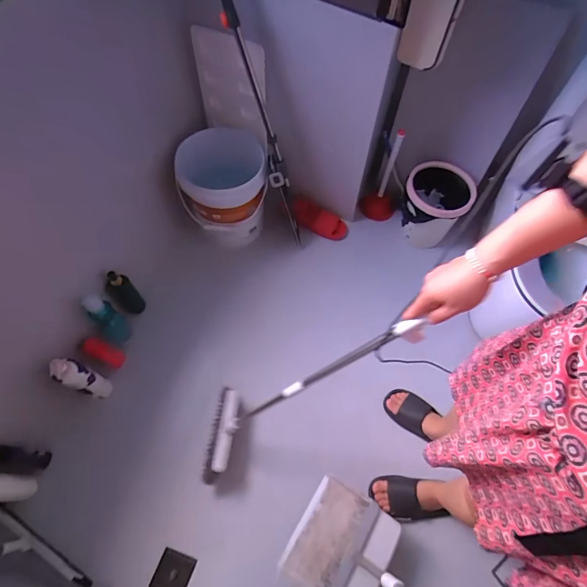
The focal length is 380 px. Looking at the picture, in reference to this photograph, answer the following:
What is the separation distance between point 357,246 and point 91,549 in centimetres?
138.5

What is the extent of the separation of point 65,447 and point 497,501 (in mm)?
1288

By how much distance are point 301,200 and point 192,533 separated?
4.049ft

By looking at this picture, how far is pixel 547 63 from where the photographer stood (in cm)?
122.0

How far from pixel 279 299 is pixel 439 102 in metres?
0.973

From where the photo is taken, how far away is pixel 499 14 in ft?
3.579

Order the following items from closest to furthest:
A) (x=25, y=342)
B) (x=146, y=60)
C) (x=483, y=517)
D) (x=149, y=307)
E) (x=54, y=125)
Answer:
(x=483, y=517) < (x=146, y=60) < (x=54, y=125) < (x=149, y=307) < (x=25, y=342)

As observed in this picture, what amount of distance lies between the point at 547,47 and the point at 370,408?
140.5cm

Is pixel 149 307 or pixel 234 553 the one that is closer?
pixel 234 553

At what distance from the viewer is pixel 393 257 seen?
1.712m

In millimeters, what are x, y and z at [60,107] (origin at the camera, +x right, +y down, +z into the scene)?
(-645, -522, 1108)

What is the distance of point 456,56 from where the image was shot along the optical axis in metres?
1.168

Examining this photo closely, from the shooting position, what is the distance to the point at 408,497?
113.9 cm

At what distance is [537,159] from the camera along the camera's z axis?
3.934ft

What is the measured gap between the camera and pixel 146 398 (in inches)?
57.32

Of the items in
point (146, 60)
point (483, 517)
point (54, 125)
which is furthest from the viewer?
point (54, 125)

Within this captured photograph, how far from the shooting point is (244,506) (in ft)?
4.193

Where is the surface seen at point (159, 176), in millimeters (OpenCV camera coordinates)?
(-499, -446, 1479)

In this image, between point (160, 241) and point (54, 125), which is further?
point (160, 241)

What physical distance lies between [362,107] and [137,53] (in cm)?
71.5

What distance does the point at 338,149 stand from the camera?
4.803ft

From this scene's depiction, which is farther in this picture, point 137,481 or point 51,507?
point 137,481

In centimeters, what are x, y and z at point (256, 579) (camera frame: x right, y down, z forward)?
(-10.5, 85.0, 115.9)
